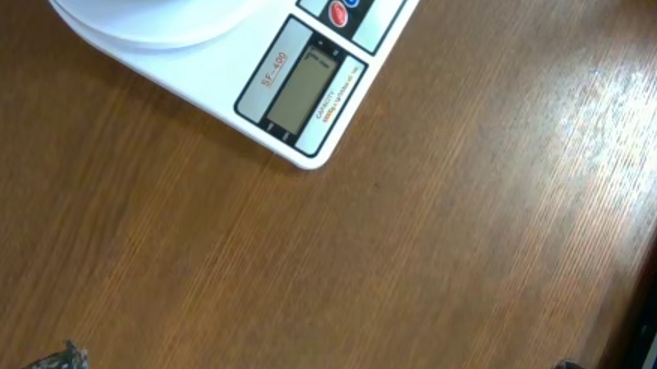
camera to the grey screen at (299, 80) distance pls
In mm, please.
Close to 290 millimetres.
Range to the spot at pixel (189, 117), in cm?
30.1 centimetres from the camera.
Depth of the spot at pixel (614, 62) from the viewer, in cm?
33.2 centimetres or so.
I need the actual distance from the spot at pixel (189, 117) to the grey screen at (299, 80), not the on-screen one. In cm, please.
It comes to 7.2 centimetres.
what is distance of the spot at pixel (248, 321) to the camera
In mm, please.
Approximately 289 millimetres.
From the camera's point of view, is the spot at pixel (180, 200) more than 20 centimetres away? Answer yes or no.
yes
